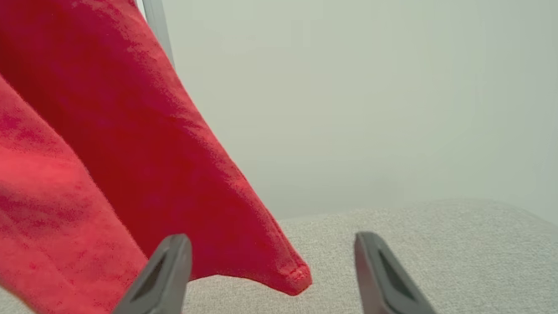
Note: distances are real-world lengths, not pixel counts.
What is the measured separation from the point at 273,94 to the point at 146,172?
57.5cm

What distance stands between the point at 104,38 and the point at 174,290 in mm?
144

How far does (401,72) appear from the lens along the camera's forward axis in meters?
0.790

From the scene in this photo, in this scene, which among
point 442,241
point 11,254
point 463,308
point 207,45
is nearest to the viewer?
point 11,254

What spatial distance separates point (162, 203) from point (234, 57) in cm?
56.4

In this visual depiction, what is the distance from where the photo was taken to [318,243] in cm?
42.7

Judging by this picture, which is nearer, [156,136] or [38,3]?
[38,3]

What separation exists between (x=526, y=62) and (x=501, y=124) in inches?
4.62

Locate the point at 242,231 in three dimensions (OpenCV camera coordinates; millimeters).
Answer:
(-21, 43, 233)

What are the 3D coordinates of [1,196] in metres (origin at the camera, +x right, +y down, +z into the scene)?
(-0.078, 0.011, 0.110)

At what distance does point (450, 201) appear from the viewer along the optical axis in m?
0.518

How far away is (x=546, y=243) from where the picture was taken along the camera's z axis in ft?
1.320

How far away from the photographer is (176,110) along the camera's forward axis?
0.207m

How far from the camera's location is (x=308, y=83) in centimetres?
78.0

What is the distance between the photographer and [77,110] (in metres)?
0.204

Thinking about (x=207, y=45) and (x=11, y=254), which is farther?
(x=207, y=45)

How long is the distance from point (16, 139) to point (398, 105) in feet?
2.466

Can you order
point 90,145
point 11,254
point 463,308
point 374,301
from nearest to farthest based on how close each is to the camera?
1. point 374,301
2. point 11,254
3. point 90,145
4. point 463,308

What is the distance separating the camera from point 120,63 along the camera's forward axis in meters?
0.197

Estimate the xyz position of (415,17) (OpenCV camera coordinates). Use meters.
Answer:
(0.236, -0.240, 0.765)

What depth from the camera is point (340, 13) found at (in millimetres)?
753

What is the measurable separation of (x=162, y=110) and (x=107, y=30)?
0.043 m

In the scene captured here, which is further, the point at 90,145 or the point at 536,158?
the point at 536,158
